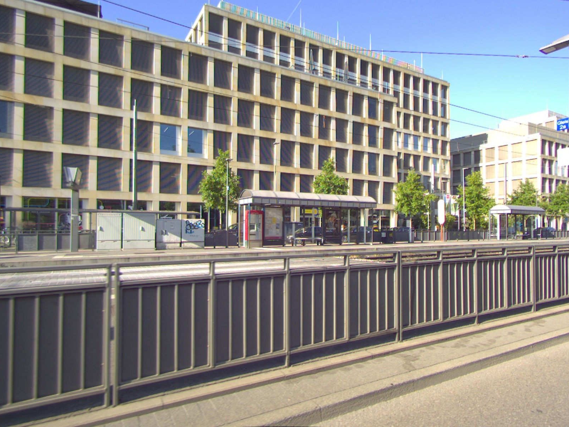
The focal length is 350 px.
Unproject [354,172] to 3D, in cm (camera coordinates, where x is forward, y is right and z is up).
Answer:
(4665, 936, 518)

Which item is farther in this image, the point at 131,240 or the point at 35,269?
the point at 131,240

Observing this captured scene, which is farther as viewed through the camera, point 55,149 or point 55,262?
point 55,149

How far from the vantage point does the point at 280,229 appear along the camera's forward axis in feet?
67.0

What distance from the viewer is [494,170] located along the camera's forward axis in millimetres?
77891

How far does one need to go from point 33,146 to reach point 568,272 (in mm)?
35336

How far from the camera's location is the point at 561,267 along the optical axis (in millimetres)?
5881

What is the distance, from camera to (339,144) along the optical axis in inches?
1788

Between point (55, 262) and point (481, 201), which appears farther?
point (481, 201)

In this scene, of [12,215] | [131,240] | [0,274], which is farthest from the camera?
[12,215]

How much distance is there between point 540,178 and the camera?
236 ft

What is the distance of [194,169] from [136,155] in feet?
18.8

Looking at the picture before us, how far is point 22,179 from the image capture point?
2904 cm

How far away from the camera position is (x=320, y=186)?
35209 mm

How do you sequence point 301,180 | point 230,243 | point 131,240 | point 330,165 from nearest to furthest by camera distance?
point 131,240 < point 230,243 < point 330,165 < point 301,180

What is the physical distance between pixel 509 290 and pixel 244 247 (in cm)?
1237

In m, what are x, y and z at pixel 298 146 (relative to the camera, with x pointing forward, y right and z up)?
(42.45, 1.65, 7.85)

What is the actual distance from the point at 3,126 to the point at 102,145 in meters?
7.23

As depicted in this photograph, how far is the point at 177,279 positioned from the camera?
938 centimetres

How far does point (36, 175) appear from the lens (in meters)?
29.6

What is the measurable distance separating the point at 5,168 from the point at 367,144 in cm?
3964

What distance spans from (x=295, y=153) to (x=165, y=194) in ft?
52.5

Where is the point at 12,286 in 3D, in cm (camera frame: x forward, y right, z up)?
(820, -641, -164)
